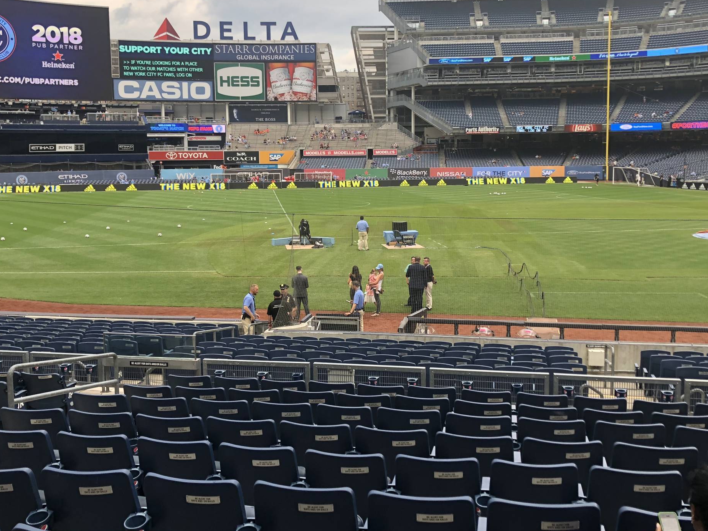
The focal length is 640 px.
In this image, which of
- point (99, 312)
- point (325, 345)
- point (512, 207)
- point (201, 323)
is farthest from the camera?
point (512, 207)

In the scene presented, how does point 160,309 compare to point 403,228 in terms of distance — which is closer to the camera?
point 160,309

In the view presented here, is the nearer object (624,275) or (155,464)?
(155,464)

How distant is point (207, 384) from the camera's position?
871 cm

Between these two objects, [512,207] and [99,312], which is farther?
[512,207]

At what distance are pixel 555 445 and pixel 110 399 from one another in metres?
5.04

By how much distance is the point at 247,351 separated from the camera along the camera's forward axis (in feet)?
38.1

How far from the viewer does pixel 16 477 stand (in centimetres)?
452

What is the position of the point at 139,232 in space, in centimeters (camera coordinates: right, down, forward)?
(-1237, -194, 3685)

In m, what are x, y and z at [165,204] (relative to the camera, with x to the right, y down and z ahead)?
(-14.96, -4.91, 50.71)

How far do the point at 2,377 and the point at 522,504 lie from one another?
7721 mm

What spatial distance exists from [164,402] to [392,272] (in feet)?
61.7

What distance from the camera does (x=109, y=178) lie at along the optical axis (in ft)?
248

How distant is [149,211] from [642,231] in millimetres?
32171

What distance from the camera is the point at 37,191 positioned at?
68033 millimetres

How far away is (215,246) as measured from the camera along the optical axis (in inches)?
1273

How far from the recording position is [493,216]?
39.9 m

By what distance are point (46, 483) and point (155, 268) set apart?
80.5 feet

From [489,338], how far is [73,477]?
40.1 feet

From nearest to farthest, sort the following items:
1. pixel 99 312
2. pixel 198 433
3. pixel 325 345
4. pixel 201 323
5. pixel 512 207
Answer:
pixel 198 433
pixel 325 345
pixel 201 323
pixel 99 312
pixel 512 207

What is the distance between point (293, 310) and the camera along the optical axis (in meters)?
18.8

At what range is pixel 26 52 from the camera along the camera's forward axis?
7638cm

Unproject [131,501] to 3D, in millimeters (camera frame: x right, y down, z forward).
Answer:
(-1546, 1637, 4530)
